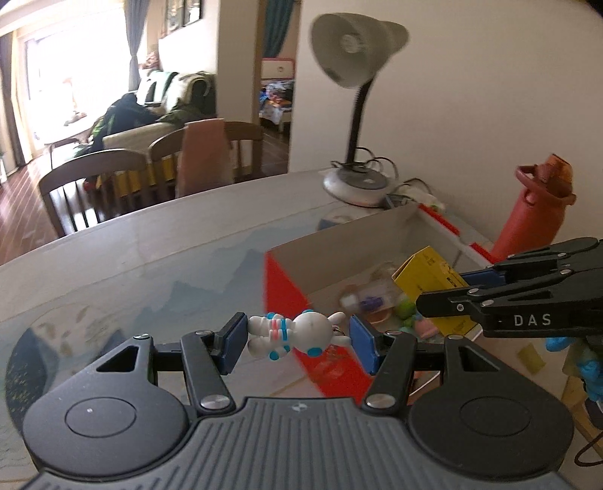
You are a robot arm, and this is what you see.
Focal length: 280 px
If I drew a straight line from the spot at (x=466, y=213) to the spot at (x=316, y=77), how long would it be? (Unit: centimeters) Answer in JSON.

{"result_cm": 71.4}

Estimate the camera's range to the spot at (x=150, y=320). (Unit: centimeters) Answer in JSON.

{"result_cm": 33.3}

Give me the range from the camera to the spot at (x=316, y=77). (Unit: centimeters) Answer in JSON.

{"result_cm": 90.5}

